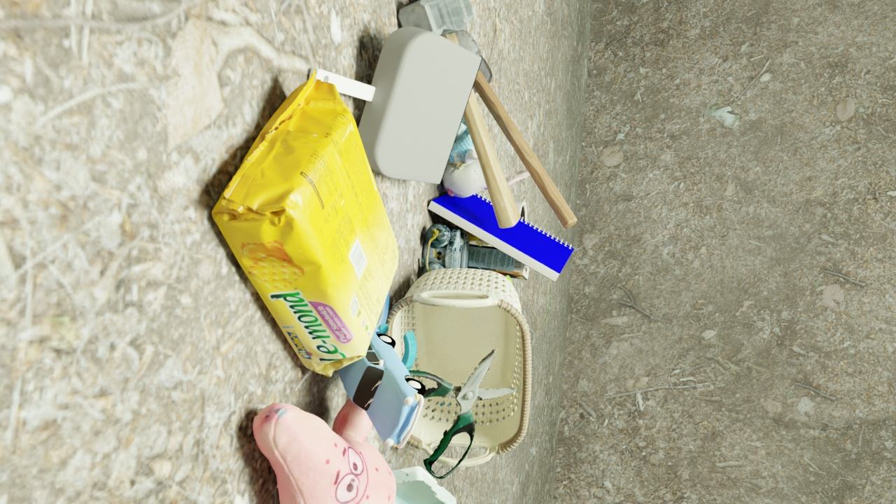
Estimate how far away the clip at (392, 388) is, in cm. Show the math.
Edge pixels: (392, 346), (388, 444)
Physical size ≈ 10.8 cm
Size in pixels = √((392 - 388)² + (444 - 346)²) = 98 px
Focal length ≈ 640 px
Distance = focal length × physical size / size in pixels = 640 × 10.8 / 98 = 70.5 cm
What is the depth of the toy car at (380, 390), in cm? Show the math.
Edge pixels: (343, 367), (405, 444)
Physical size ≈ 9.6 cm
Size in pixels = √((405 - 343)² + (444 - 367)²) = 99 px
Distance = focal length × physical size / size in pixels = 640 × 9.6 / 99 = 62.1 cm
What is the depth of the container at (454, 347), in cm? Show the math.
Edge pixels: (462, 269), (462, 466)
Physical size ≈ 25.9 cm
Size in pixels = 466 - 269 = 197 px
Distance = focal length × physical size / size in pixels = 640 × 25.9 / 197 = 84.1 cm
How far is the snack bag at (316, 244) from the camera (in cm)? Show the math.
Edge pixels: (261, 129), (374, 331)
Physical size ≈ 20.6 cm
Size in pixels = √((374 - 261)² + (331 - 129)²) = 231 px
Distance = focal length × physical size / size in pixels = 640 × 20.6 / 231 = 57.1 cm
